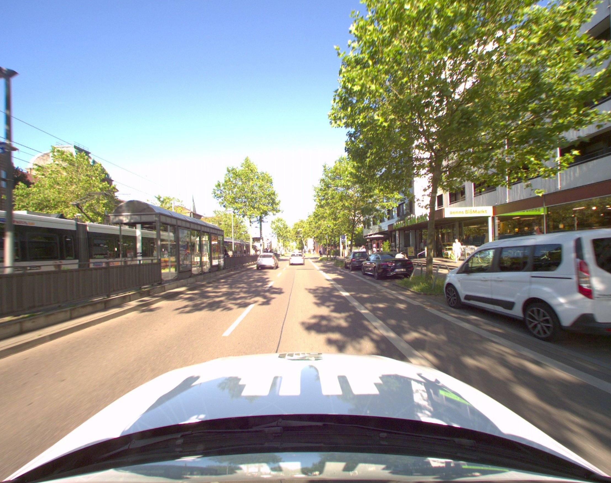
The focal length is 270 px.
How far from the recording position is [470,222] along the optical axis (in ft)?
80.5

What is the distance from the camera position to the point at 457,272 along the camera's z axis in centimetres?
722

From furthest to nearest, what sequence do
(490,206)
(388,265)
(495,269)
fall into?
(490,206), (388,265), (495,269)

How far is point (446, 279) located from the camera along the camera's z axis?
7509 mm

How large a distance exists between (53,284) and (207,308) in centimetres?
326

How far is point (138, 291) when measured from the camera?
7949 millimetres

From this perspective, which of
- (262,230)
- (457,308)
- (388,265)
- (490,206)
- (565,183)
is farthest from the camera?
(262,230)

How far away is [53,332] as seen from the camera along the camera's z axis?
462 cm

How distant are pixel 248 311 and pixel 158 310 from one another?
100 inches

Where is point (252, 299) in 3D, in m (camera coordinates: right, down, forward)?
(-1.73, 1.86, 8.51)

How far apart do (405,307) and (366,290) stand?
10.5 feet

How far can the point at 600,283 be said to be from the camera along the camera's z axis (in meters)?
4.06

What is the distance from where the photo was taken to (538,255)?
4757mm

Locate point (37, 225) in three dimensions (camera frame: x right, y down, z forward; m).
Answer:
(-12.20, -0.73, 11.81)

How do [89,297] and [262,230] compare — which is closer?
[89,297]

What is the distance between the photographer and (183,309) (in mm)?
7171

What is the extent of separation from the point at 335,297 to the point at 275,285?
4.06m

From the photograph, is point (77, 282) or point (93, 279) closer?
point (77, 282)

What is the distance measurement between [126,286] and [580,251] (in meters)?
10.00

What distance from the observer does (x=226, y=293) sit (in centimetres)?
998

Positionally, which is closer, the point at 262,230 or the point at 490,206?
the point at 490,206

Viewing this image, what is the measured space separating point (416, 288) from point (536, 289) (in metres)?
5.28

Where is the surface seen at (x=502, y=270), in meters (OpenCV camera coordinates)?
(3.99, 0.59, 5.60)
